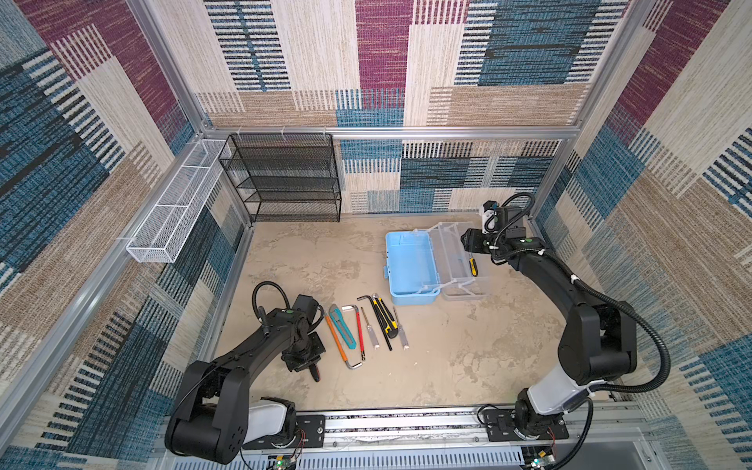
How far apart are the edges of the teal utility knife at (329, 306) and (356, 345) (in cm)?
15.3
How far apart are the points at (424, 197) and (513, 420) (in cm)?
80.8
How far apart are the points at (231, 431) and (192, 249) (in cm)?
65.9
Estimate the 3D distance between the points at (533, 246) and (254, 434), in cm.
66.0
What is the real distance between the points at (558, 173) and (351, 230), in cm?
80.2
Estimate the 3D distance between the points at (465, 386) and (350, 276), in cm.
49.4
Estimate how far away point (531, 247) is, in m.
0.638
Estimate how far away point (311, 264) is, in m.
1.091
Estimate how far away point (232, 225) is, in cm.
116.2
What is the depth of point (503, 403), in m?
0.801
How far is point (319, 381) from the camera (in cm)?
82.3
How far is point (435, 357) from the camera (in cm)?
86.9
